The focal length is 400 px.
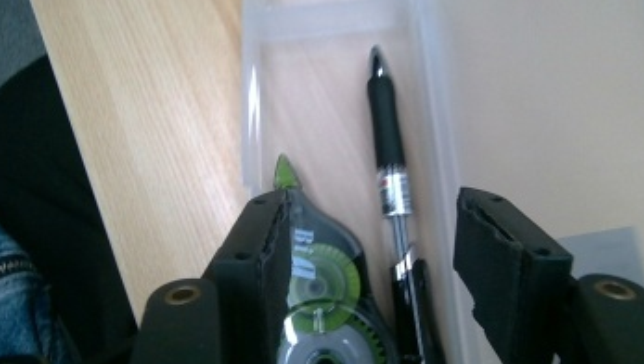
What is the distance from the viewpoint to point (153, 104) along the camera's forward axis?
0.611 ft

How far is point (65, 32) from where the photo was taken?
203 mm

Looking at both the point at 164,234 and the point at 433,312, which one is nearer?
the point at 433,312

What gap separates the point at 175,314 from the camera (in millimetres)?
62

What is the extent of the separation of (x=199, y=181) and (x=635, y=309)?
0.153 m

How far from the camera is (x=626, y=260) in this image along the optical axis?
142 millimetres

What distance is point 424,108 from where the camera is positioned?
6.64 inches

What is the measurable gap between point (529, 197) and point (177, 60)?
0.540 feet

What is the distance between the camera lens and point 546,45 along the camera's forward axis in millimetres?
169

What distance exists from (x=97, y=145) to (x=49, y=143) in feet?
0.355

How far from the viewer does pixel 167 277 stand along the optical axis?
0.164 metres

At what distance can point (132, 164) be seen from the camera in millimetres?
179

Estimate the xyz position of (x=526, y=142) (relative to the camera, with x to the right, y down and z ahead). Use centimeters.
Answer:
(8.3, -1.6, 15.9)

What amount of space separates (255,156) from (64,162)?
0.519ft

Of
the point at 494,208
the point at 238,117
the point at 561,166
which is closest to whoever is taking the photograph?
the point at 494,208

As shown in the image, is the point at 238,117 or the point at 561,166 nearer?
the point at 561,166

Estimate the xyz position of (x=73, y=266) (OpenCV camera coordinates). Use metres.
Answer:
(-0.139, 0.048, 0.231)

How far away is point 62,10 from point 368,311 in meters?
0.207

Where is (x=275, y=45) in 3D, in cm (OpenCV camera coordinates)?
(-2.1, -6.2, 18.6)

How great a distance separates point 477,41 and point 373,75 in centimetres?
4.9

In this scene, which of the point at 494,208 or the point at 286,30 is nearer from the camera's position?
the point at 494,208

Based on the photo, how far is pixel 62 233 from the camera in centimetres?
23.9

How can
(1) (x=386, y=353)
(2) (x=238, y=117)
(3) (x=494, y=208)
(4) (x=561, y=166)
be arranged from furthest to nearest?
(2) (x=238, y=117) > (4) (x=561, y=166) > (1) (x=386, y=353) > (3) (x=494, y=208)
